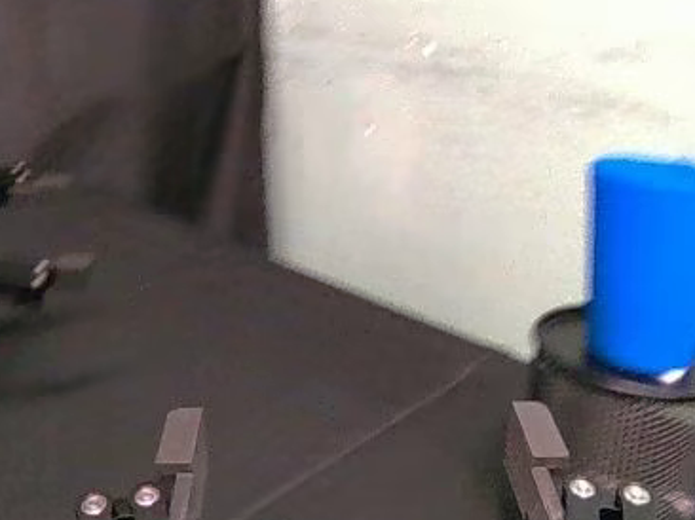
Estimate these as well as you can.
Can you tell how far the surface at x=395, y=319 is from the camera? 0.584 meters
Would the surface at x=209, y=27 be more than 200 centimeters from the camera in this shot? No
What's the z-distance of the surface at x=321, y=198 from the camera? 1.037 meters
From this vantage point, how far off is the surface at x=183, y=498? 0.145 meters
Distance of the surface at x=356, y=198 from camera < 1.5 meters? Yes
